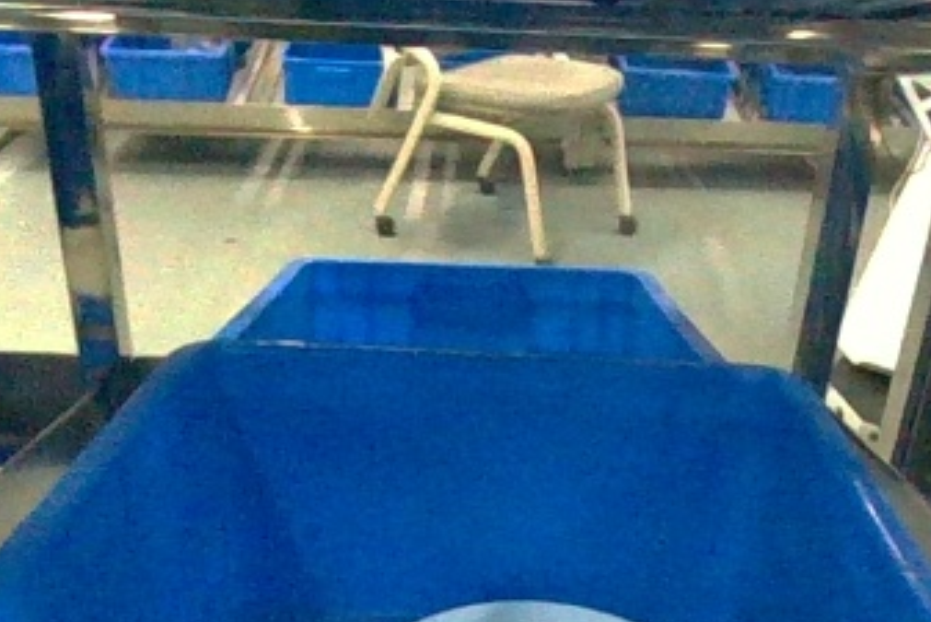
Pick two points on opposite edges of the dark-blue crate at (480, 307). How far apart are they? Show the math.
Real span ≈ 33.4 cm
Endpoints: (257, 298), (685, 317)
Apparent span = √((685 − 257)² + (317 − 298)²) = 428 px
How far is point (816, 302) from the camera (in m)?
1.023
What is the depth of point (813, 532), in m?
0.510
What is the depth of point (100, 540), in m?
0.442
